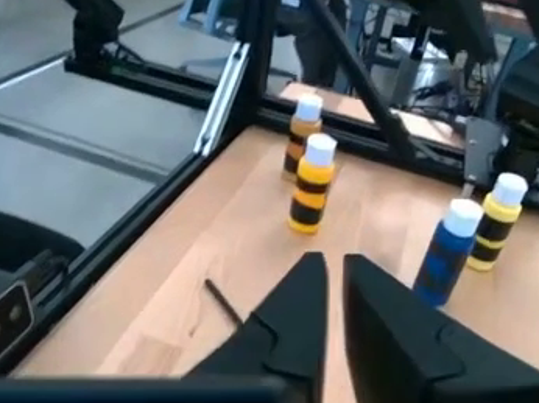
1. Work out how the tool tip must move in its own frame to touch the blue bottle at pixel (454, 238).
12.3 cm right, 12.9 cm down, 27.9 cm forward.
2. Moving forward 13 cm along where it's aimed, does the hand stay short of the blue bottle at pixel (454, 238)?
Yes.
